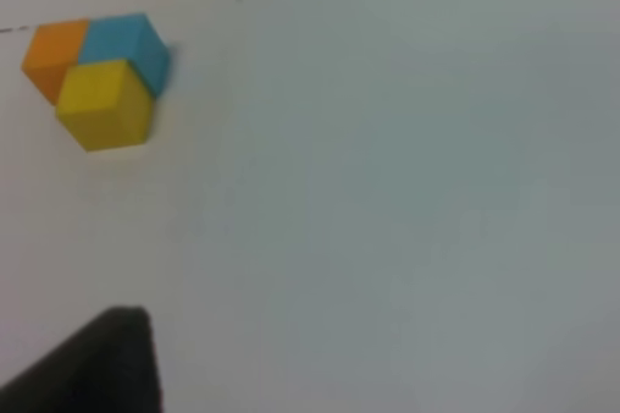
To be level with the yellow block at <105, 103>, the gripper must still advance 31.7 centimetres.
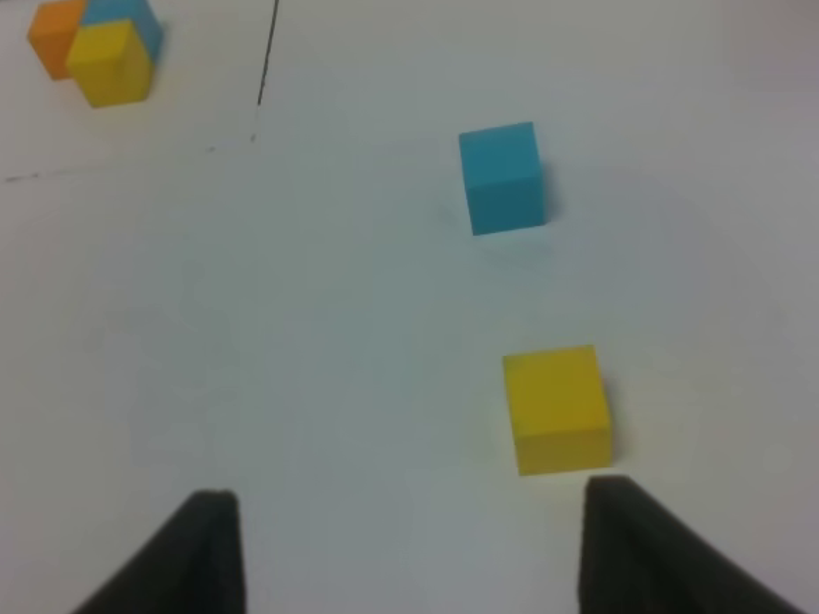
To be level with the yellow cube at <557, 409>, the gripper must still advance 21.3 centimetres.
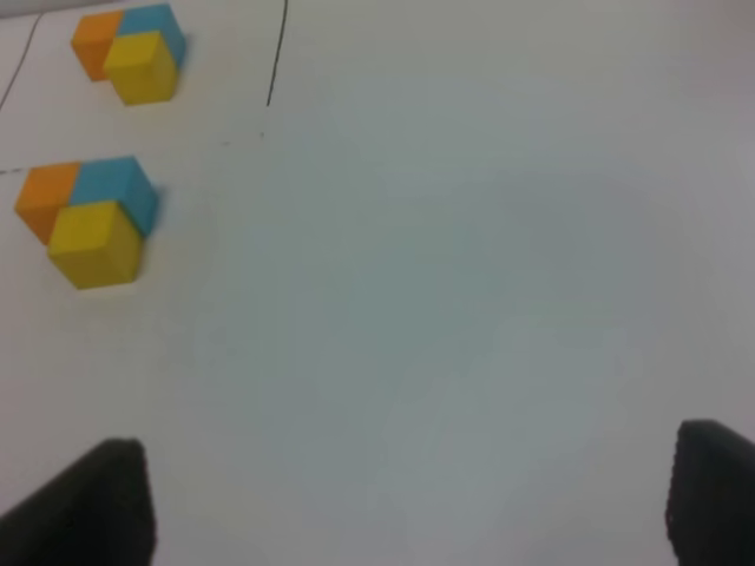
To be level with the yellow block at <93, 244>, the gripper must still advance 31.5 centimetres.
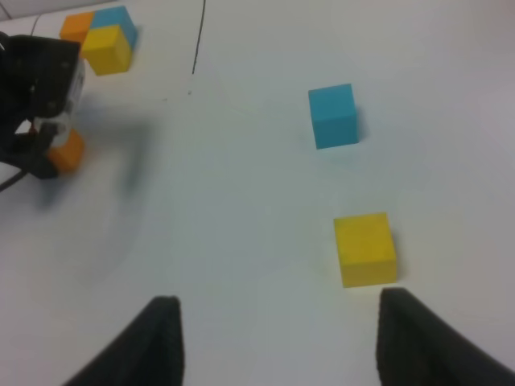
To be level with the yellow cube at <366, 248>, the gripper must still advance 21.4 centimetres.
